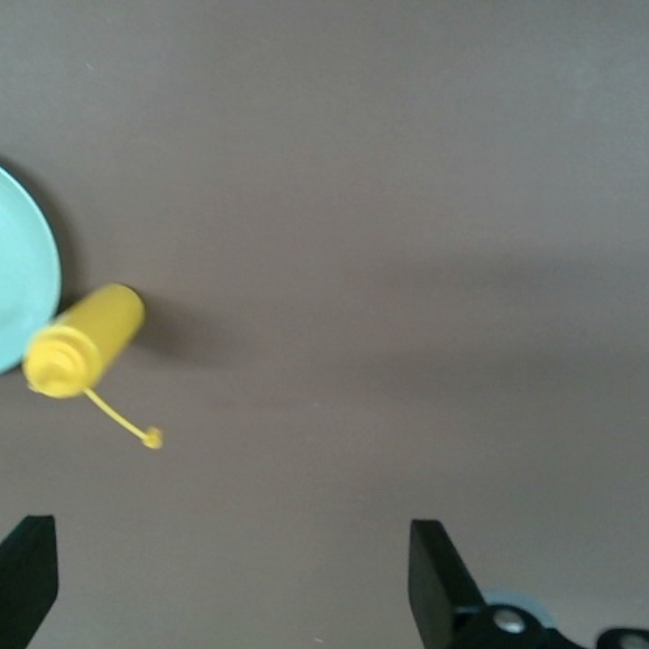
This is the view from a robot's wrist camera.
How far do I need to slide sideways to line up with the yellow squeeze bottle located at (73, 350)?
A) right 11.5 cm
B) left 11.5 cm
B
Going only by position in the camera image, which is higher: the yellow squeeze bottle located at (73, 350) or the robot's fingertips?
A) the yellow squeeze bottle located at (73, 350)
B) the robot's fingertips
A
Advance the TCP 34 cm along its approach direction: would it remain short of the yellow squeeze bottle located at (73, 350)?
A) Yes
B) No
B
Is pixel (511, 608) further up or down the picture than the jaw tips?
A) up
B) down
B
